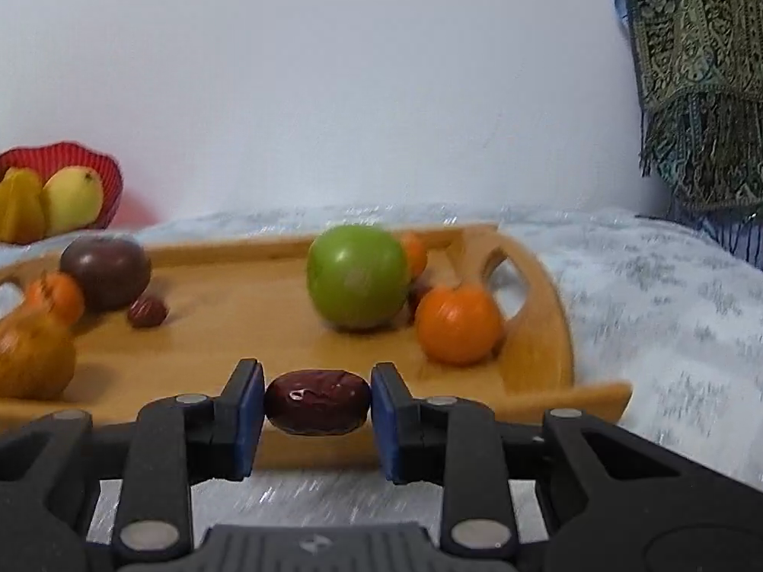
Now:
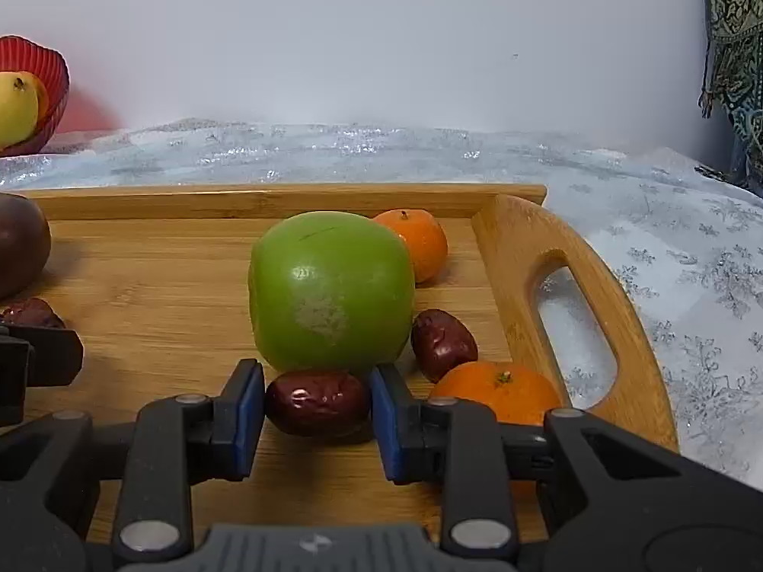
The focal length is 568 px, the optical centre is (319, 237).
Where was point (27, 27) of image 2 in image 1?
[79, 133]
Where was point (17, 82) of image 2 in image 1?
[86, 175]
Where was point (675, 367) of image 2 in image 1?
[589, 314]
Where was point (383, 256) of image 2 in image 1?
[385, 237]
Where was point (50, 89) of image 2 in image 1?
[108, 184]
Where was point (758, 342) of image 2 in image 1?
[658, 301]
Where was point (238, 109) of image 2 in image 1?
[261, 204]
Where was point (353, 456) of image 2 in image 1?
[376, 355]
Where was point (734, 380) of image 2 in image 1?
[633, 318]
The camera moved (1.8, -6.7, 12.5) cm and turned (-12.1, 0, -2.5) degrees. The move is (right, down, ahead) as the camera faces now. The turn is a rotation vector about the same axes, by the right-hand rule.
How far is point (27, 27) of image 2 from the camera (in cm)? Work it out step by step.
Match in image 1: (79, 133)
Lens distortion: too large to triangulate
Estimated depth ≈ 59.8 cm
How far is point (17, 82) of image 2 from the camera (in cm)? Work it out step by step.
Match in image 1: (86, 175)
Lens distortion: too large to triangulate
Estimated depth ≈ 44.9 cm
